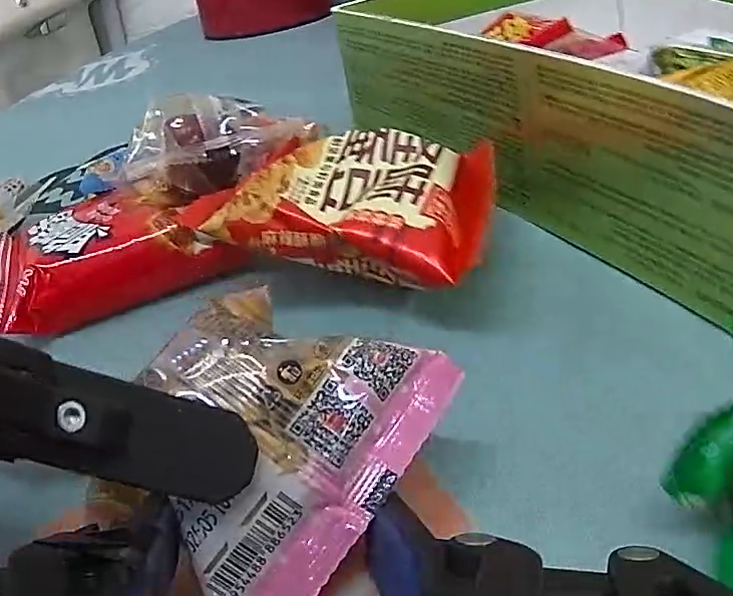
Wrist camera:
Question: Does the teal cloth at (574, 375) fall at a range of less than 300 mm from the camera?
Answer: Yes

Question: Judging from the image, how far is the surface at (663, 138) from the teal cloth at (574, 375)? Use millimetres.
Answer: Roughly 73 mm

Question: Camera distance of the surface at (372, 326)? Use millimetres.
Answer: Roughly 240 mm

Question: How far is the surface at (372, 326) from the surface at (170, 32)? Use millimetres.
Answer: Roughly 652 mm

